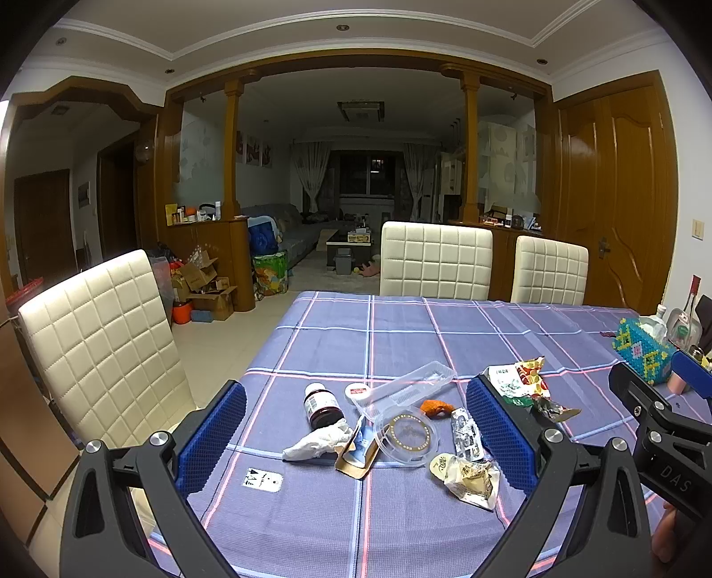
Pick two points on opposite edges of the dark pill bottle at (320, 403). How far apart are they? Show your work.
True size ≈ 4.2 cm
Edges: (304, 409), (336, 399)
Apparent size = √((336 − 304)² + (409 − 399)²) = 34 px
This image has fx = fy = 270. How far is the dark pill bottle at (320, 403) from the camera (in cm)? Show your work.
Distance from the camera = focal length × true size ÷ apparent size = 270 × 4.2 ÷ 34 = 33.4 cm
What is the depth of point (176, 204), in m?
2.15
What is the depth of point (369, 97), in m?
2.92
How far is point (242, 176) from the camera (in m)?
3.59
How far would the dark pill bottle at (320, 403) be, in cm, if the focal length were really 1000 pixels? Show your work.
Distance from the camera = focal length × true size ÷ apparent size = 1000 × 4.2 ÷ 34 = 123.5 cm
